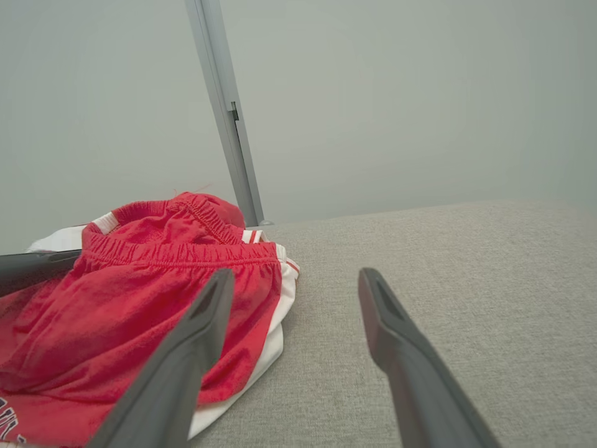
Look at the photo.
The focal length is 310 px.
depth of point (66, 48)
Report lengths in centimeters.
~59.7 centimeters
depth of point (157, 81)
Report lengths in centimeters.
~62.2 centimeters
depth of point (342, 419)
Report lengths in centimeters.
~15.8 centimeters
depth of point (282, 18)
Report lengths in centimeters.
~56.0 centimeters
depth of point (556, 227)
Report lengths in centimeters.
~32.2 centimeters
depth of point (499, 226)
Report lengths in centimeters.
~33.3 centimeters
